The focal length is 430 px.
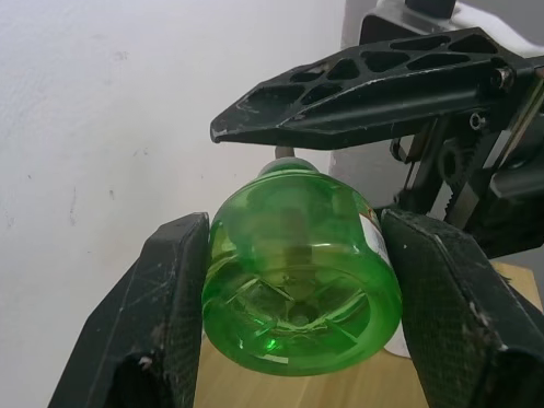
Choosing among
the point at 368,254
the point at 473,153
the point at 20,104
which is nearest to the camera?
the point at 368,254

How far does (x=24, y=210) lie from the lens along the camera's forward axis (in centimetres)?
31.5

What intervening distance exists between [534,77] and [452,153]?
1.15 inches

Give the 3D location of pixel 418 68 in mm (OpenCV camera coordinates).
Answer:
(37, -34, 108)

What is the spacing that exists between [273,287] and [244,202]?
22mm

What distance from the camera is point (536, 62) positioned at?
10.4 centimetres

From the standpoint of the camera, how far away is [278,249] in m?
0.084

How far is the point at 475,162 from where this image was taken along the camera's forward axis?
0.117m

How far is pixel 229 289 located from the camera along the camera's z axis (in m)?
0.090

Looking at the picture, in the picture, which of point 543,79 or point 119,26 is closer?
point 543,79

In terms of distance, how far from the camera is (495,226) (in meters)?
0.125

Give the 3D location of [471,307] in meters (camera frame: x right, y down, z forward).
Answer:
(0.029, 0.015, 0.064)

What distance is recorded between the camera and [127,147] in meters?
0.393

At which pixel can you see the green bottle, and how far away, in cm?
(300, 274), 8.6 cm

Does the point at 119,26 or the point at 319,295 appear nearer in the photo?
the point at 319,295

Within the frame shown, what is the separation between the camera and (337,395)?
410mm

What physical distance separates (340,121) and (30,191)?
0.292 m
